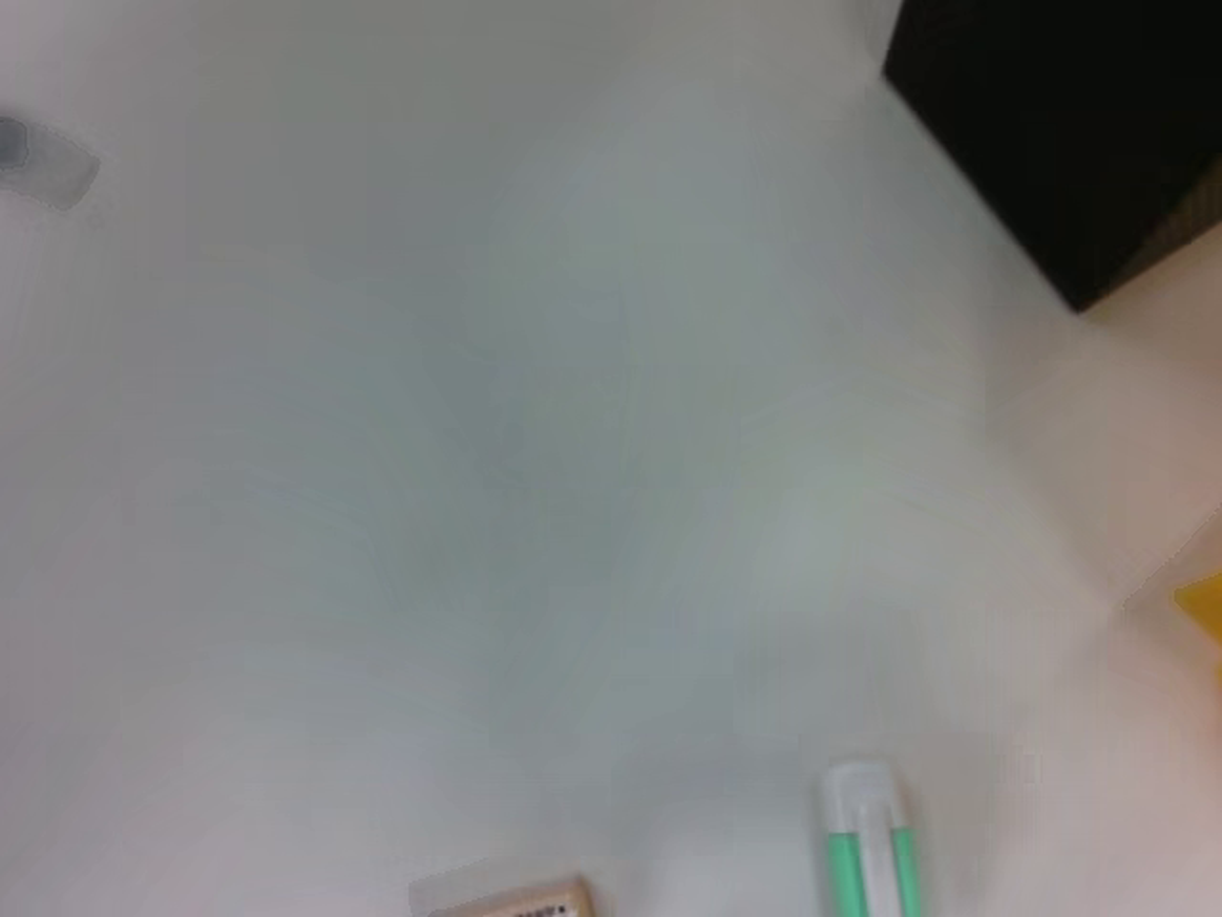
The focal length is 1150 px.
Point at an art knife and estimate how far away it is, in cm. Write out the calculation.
Location: (869, 853)
Opposite edges: (828, 845), (911, 836)
Span in pixels = √((911 − 828)² + (845 − 836)²) = 83 px
Actual span ≈ 1.5 cm
Depth = focal length × actual span / span in pixels = 1150 × 1.5 / 83 = 20.8 cm
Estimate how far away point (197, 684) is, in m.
0.23
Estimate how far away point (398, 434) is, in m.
0.24
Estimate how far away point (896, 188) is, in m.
0.25
